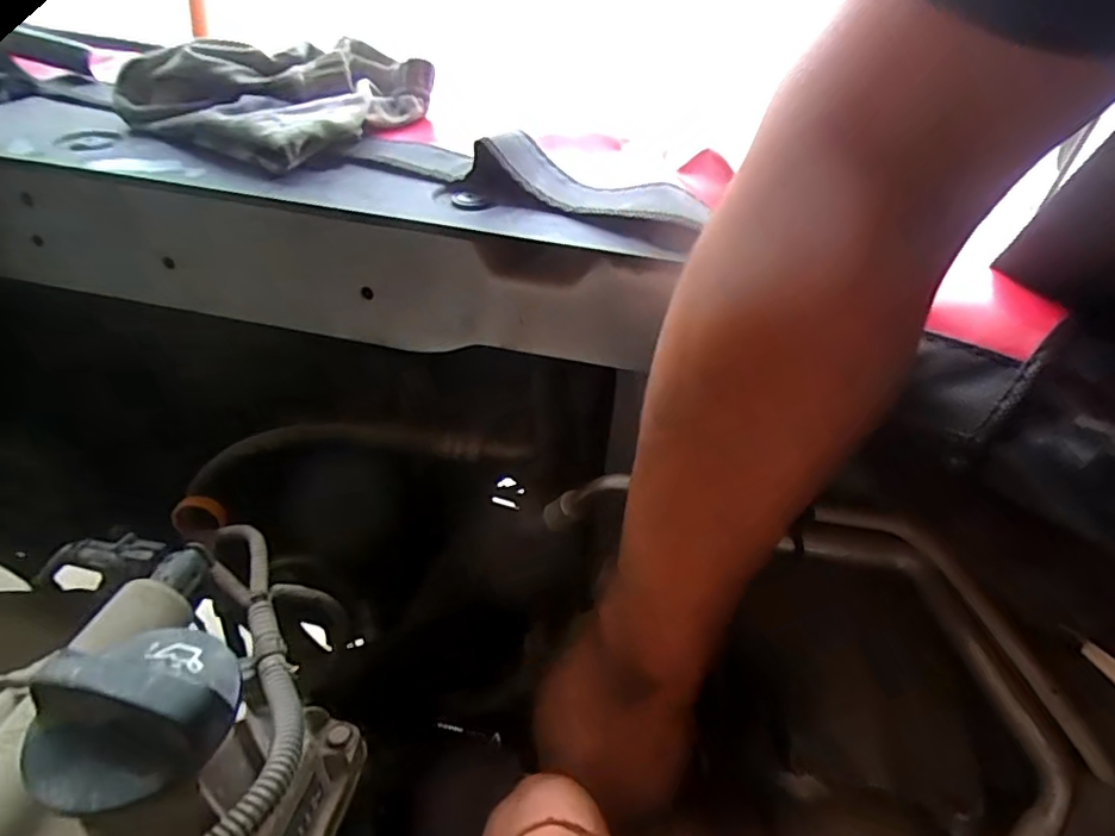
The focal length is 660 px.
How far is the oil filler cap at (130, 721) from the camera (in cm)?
19.2
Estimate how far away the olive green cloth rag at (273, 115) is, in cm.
39.8
